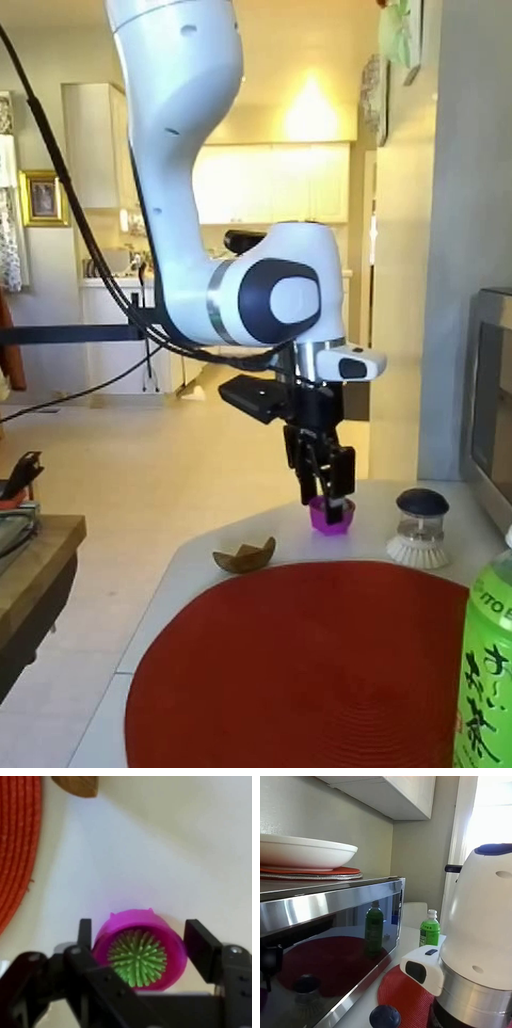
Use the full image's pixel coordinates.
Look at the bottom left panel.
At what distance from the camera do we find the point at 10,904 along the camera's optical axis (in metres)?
0.19

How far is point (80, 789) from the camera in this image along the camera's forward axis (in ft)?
0.47

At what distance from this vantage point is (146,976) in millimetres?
181

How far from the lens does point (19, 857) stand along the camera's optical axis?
17.4cm

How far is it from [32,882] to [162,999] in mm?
130

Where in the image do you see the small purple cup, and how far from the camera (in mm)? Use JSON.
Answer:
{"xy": [136, 918], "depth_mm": 173}

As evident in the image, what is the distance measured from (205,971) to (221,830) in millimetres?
94

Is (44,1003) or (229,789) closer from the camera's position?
(44,1003)

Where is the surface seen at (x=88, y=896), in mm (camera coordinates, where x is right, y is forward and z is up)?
(-28, 194, 4)

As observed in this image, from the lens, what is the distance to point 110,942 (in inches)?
7.00

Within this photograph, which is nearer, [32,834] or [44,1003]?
[44,1003]

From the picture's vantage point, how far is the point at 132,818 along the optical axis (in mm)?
174

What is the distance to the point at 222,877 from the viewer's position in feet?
0.64

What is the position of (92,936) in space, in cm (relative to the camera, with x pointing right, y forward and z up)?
(-2.6, 20.6, -2.7)

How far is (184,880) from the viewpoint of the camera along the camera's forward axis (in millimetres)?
195

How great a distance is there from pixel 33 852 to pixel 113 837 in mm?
55

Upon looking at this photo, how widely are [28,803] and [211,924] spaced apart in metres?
0.16

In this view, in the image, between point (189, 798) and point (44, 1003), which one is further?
point (189, 798)

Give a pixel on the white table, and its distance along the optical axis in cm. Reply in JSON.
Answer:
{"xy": [156, 853], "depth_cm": 18.5}
